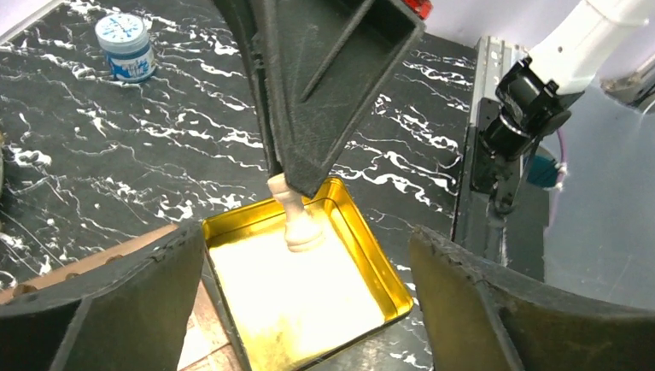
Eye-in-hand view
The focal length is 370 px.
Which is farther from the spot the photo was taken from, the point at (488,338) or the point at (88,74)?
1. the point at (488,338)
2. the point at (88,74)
2.
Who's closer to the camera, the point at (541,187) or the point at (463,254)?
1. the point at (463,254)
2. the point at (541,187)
1.
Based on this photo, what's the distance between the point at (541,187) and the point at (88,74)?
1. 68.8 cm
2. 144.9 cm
1.
